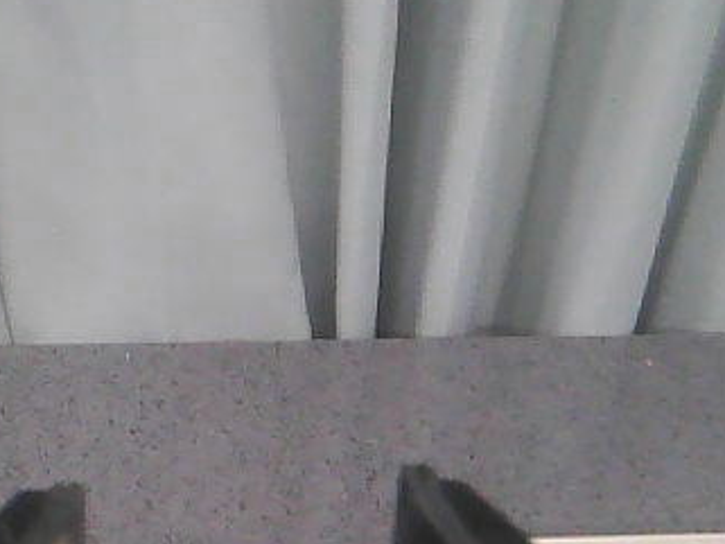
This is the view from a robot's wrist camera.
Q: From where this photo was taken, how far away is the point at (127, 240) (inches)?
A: 25.8 inches
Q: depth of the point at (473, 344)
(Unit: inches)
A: 28.6 inches
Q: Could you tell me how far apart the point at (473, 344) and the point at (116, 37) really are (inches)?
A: 11.8 inches
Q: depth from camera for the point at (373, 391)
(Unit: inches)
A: 26.5 inches
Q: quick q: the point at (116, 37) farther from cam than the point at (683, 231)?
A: no
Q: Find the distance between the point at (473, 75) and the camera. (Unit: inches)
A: 25.3 inches
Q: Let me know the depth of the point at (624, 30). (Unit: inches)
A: 25.6 inches
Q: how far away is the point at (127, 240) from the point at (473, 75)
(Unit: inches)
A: 8.8 inches
